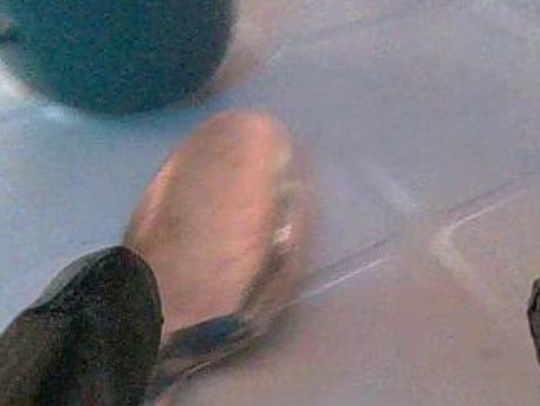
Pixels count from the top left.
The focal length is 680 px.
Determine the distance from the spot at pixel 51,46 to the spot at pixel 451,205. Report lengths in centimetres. Roughly 11.4 centimetres
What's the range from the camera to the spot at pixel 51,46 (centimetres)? Roughly 18.4 centimetres
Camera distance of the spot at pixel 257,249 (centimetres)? Roughly 15.5 centimetres
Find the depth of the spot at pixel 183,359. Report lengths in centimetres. Roughly 13.6 centimetres
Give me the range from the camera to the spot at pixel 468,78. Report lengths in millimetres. Roughly 237 millimetres
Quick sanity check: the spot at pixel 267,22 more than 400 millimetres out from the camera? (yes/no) No
